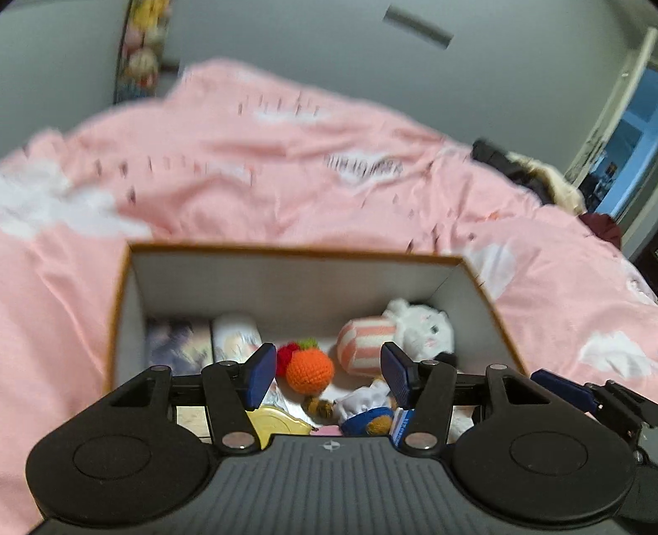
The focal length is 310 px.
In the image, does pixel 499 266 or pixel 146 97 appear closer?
pixel 499 266

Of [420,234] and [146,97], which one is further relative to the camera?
[146,97]

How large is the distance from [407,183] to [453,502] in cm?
57.3

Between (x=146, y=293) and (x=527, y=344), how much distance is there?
363 mm

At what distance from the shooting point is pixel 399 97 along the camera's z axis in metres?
1.595

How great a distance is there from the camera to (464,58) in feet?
4.598

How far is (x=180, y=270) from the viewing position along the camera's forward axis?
0.673 ft

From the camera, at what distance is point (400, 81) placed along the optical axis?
1.524 metres

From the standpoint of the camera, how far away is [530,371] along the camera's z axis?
25.2 cm

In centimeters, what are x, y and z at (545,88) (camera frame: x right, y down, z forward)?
(144.4, -121.1, 142.9)

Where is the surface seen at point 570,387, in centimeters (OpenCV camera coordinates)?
(16.3, 8.0, 14.9)

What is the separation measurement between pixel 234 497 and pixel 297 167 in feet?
1.669

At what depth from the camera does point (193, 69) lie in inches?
26.70

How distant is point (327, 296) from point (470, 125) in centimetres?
192.1

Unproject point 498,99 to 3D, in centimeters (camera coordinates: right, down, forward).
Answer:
(107.3, -107.4, 154.9)

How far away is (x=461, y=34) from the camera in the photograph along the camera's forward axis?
1.296 m

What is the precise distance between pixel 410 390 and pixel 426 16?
1922mm

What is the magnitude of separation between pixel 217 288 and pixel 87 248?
12.3cm

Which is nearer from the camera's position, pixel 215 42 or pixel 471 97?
pixel 215 42

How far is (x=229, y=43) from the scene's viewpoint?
4.339ft

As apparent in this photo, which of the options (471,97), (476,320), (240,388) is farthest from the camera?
(471,97)

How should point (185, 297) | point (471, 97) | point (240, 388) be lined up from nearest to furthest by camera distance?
point (240, 388), point (185, 297), point (471, 97)

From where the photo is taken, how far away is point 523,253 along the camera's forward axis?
36.8 centimetres
